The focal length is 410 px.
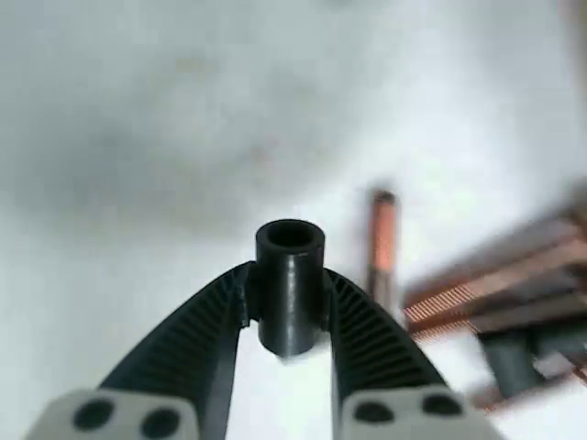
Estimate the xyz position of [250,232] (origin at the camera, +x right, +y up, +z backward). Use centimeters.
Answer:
(-1.9, -0.4, -15.4)

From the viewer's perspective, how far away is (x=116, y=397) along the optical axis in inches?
3.01

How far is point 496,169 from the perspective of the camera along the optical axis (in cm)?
14.0

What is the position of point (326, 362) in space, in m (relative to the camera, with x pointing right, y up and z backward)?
(0.011, -0.064, -0.185)

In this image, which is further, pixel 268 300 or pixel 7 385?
pixel 7 385

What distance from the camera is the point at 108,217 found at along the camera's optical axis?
0.501 ft

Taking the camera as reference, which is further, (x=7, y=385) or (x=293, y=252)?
(x=7, y=385)

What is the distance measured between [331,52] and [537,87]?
6.3 cm

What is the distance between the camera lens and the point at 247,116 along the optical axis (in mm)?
133

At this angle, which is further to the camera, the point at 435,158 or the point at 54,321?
the point at 54,321

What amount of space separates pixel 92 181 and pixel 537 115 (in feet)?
0.490

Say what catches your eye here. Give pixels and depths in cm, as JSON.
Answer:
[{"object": "small black sleeve", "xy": [291, 287], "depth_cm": 12.1}]

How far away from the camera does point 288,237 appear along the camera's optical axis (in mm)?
131

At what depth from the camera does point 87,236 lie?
0.516 ft

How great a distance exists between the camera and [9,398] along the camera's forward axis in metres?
0.199

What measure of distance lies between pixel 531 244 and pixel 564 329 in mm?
35

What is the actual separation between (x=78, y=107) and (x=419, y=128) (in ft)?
0.359

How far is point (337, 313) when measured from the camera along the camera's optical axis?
0.368ft
